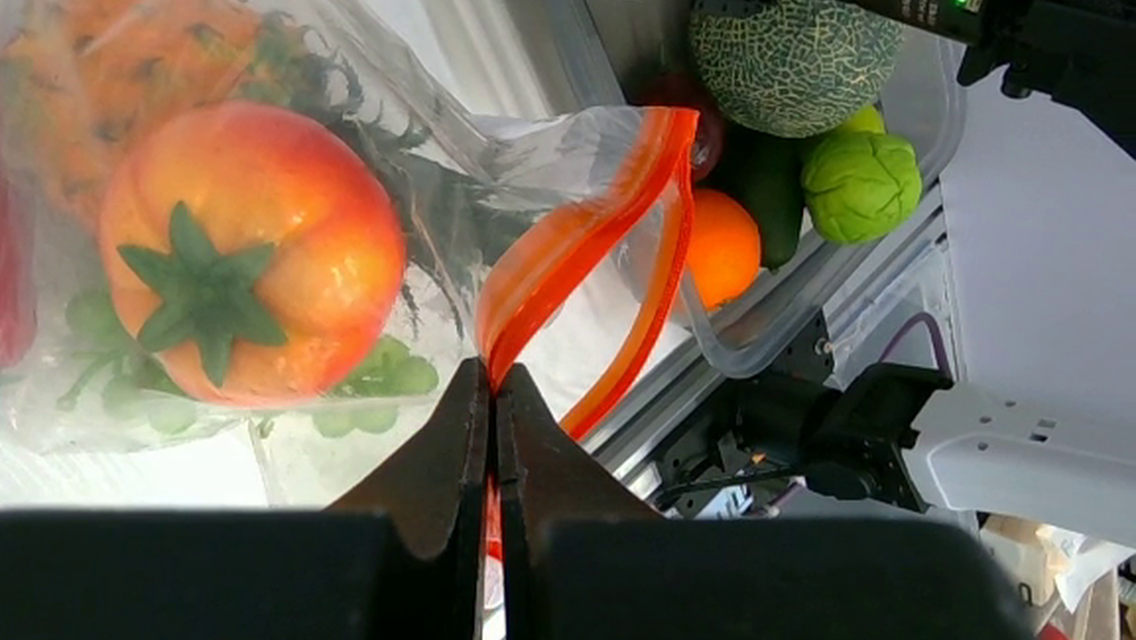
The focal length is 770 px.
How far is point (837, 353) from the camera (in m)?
0.657
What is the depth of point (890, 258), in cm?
68.7
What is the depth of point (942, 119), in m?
0.544
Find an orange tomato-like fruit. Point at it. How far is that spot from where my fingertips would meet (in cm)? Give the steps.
Where the fingertips would meet: pixel (499, 378), depth: about 14.9 cm
Orange tomato-like fruit: pixel (723, 260), depth: about 43.8 cm
Forward = object depth - fingertip depth = 43.8 - 14.9 = 28.9 cm
Right of the fingertips: about 12.4 cm
Down from the fingertips: about -3.0 cm
Total distance = sqrt(forward^2 + right^2 + down^2) = sqrt(28.9^2 + 12.4^2 + (-3.0)^2) = 31.6 cm
